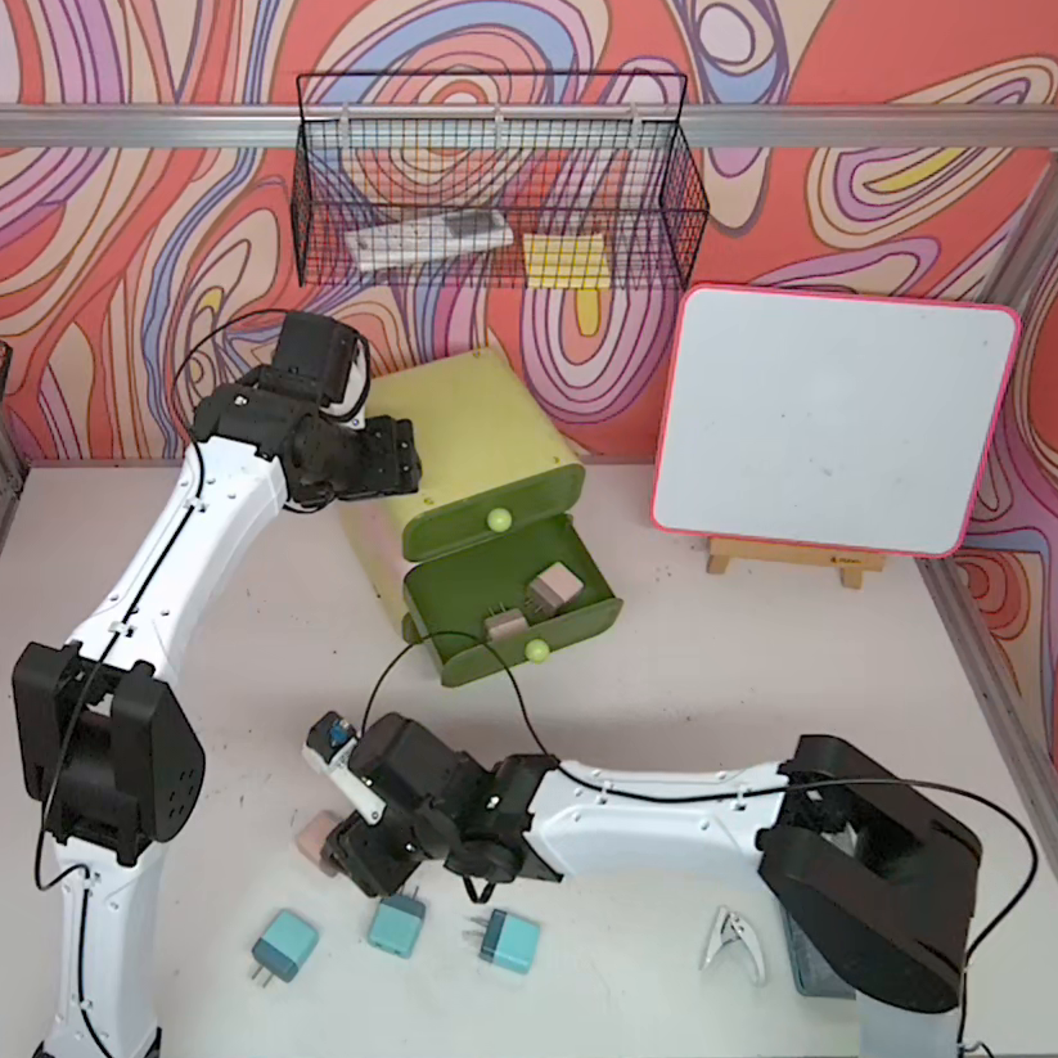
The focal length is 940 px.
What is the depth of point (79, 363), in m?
1.136
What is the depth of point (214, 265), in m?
1.050
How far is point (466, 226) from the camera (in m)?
0.896
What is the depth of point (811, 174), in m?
0.974
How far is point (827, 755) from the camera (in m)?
0.515
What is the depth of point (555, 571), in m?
0.991
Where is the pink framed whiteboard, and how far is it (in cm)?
(791, 414), 102.7 cm
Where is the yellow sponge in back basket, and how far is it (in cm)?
(582, 252), 91.9 cm
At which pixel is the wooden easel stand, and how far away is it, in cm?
(723, 553), 108.5 cm
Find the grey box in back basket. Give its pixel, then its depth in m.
(413, 242), 0.908 m
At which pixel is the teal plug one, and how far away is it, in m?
(286, 942), 0.831 m
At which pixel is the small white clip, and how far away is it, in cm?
(729, 926), 83.9 cm
